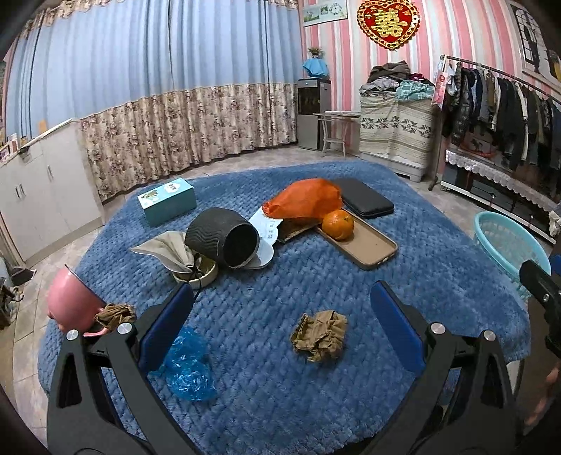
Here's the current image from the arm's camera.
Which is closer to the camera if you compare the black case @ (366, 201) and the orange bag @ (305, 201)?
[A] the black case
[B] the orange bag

B

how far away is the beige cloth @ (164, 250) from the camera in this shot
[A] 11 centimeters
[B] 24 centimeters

B

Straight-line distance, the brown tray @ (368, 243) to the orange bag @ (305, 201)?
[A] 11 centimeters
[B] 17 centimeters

A

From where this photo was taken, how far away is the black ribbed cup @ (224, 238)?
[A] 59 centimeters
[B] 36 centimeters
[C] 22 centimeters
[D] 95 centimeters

C

